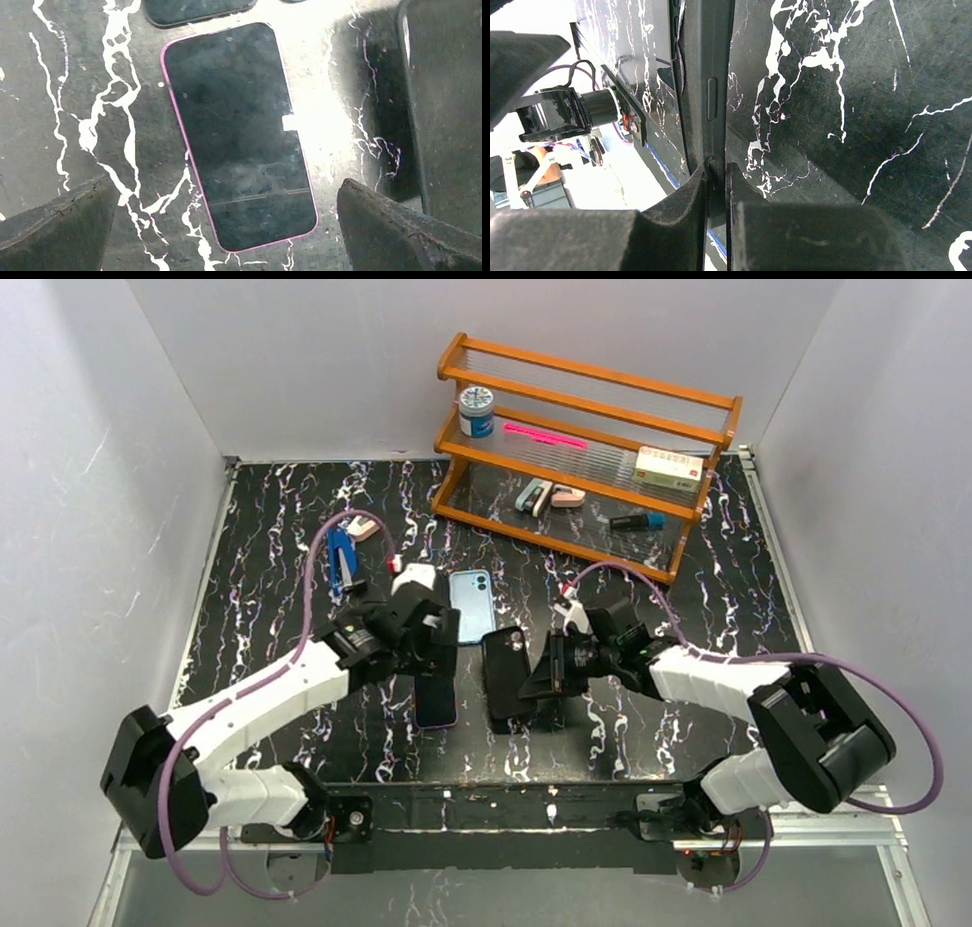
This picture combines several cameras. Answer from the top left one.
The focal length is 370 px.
[request] Is the case at (467, 119) still farther away than 0.8 inches along the line the tool tip is pointing? Write 1 for yes and 0 for no.
[reply] 1
[request] State whether the case at (467, 119) appears left or right of the gripper.
[reply] right
